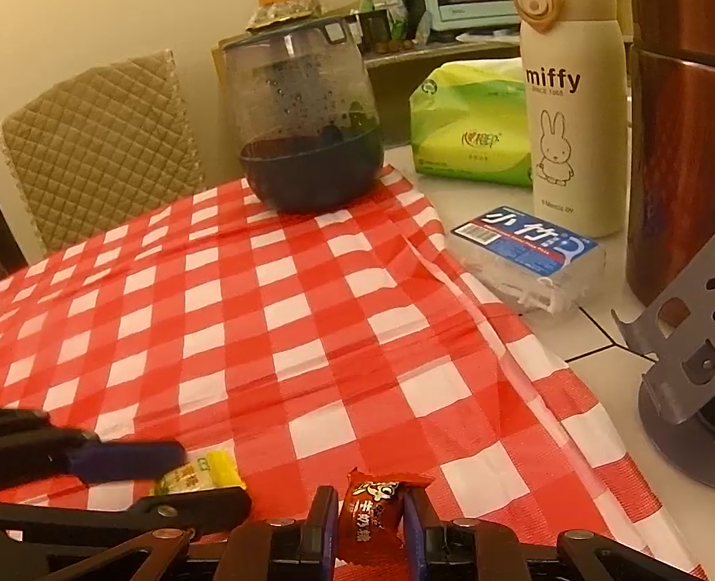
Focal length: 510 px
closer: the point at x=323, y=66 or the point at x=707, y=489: The point at x=707, y=489.
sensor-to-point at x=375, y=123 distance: 42.8 centimetres.
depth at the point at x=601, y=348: 24.3 centimetres.
